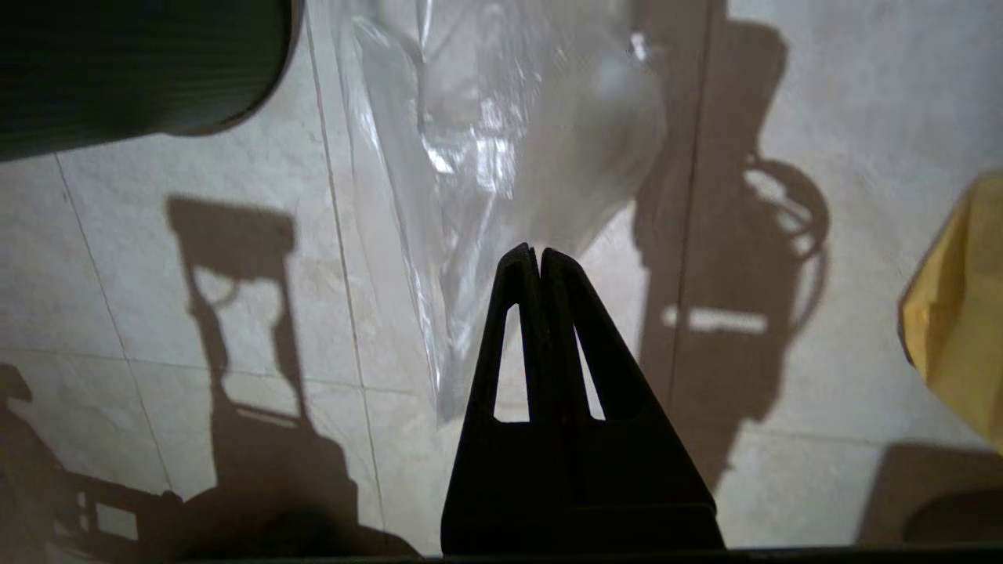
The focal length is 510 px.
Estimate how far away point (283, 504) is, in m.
0.629
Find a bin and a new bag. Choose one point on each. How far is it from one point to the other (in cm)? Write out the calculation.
Bin: at (117, 71), depth ≈ 27.8 cm
New bag: at (501, 132), depth ≈ 39.0 cm
Offset across the image ≈ 21.2 cm
Depth offset = 39.0 - 27.8 = 11.2 cm
Distance = √(offset across the image² + depth offset²) = √(21.2² + 11.2²) = 24.0 cm
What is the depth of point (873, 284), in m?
0.375
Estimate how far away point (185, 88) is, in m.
0.334
